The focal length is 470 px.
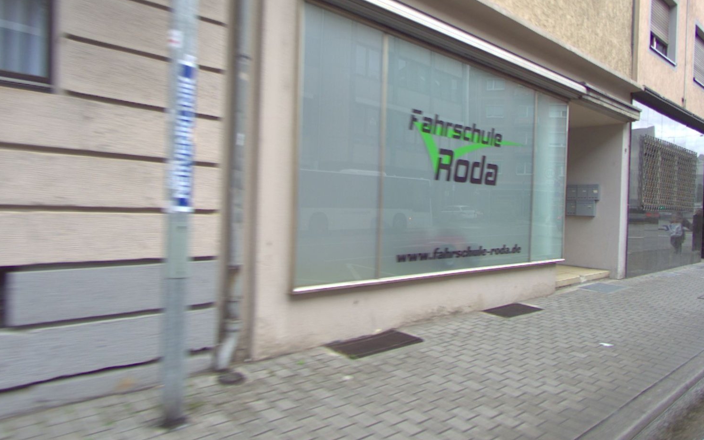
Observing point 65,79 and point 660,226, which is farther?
point 660,226

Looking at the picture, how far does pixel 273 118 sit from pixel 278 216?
0.83 meters

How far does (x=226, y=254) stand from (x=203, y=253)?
30 centimetres

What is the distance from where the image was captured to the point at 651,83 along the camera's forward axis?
10461 millimetres

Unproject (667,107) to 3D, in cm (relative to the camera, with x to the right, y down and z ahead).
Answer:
(734, -252, 1126)

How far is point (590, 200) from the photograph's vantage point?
1011 centimetres

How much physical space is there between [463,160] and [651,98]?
7118 mm

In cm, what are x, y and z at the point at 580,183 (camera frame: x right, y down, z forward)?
(487, -75, 1031)

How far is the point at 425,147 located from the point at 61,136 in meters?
3.80

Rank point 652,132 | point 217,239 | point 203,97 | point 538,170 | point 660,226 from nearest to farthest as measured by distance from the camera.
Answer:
1. point 203,97
2. point 217,239
3. point 538,170
4. point 652,132
5. point 660,226

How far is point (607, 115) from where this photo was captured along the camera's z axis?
9.29 metres

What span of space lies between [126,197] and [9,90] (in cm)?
92

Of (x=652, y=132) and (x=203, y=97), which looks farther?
(x=652, y=132)

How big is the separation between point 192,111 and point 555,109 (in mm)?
6405

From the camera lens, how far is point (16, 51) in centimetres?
326

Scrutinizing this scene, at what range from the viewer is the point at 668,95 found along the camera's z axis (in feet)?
36.0

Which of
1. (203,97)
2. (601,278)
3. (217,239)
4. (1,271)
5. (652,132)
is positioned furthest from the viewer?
(652,132)

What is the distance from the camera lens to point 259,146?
4068mm

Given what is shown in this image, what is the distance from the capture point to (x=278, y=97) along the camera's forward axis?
4.10 meters

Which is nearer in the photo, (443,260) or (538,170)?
(443,260)

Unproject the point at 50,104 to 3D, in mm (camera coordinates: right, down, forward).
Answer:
(-1930, -710, 2932)

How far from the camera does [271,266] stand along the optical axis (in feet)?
13.5

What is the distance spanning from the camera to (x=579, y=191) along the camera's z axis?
10.3m
